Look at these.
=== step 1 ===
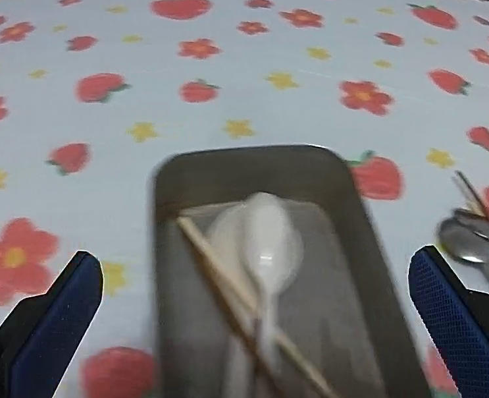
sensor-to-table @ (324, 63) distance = 16.4 inches
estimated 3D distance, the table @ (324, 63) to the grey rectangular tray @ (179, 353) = 13.0 inches
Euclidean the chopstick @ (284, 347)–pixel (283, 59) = 12.1 inches
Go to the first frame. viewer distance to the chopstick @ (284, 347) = 8.5 inches
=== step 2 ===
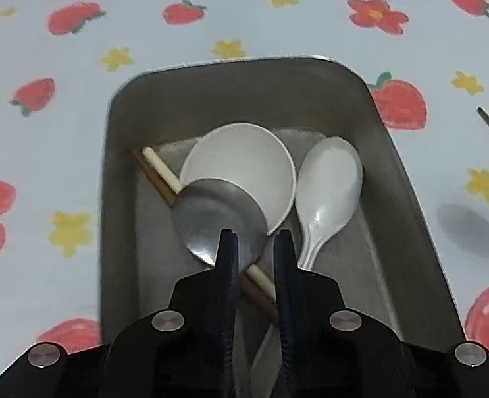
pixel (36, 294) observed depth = 7.2 inches
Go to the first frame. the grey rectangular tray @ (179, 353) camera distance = 8.7 inches
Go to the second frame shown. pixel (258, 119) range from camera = 8.6 inches
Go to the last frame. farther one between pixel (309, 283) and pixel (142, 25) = pixel (142, 25)
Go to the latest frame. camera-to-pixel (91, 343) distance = 6.8 inches
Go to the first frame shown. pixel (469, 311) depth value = 3.3 inches
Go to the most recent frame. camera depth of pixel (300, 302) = 3.6 inches
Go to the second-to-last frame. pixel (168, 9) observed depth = 19.1 inches
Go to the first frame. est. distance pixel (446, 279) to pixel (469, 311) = 0.6 inches
